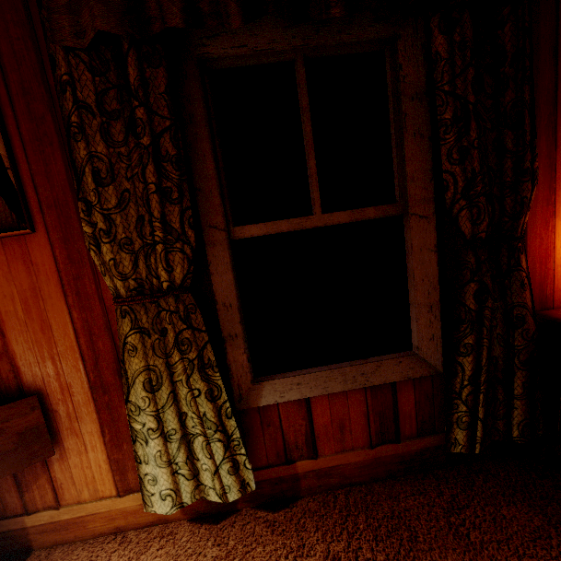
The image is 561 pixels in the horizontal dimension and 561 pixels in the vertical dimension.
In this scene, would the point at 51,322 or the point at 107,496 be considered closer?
the point at 51,322

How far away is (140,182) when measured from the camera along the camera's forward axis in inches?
44.6

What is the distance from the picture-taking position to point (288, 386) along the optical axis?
1.45 metres

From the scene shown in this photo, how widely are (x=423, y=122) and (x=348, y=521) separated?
189 centimetres

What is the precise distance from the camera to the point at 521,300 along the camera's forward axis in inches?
53.4

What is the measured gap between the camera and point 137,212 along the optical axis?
3.79 feet

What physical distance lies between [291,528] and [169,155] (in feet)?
5.84

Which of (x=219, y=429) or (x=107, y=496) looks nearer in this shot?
(x=219, y=429)

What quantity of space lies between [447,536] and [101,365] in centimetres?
174

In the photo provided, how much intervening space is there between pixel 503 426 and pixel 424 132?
1470mm

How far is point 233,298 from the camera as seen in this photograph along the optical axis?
53.8 inches

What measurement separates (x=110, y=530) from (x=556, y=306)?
8.57ft

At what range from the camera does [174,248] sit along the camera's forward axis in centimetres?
117

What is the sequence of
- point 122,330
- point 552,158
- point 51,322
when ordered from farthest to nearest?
point 552,158 → point 51,322 → point 122,330

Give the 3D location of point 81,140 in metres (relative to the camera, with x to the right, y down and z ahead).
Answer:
(-0.74, -0.52, 1.08)

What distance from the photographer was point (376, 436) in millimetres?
1573

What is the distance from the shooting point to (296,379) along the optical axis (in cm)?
146

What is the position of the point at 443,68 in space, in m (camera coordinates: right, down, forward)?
(0.64, -0.84, 1.19)

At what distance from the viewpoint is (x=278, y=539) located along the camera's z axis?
1.38m

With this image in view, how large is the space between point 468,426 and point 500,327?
50 cm

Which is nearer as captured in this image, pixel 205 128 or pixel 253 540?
pixel 205 128

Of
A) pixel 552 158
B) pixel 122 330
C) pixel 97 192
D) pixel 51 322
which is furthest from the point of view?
pixel 552 158

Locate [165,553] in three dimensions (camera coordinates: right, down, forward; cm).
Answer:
(-55, 131, 138)
